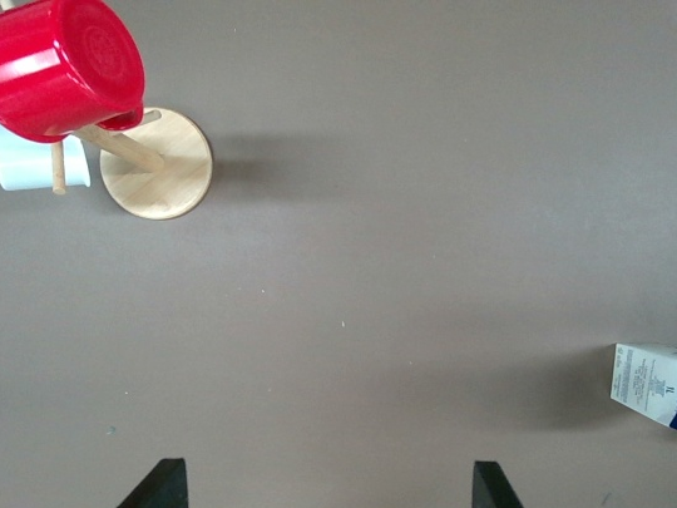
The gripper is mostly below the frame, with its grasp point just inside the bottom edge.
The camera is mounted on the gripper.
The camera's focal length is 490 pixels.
**to reach the red ribbed cup at [55, 63] the gripper should move how much each direction in its frame
No need to be exact. Tell me briefly.**
Should be 15 cm left, 18 cm up and 11 cm forward.

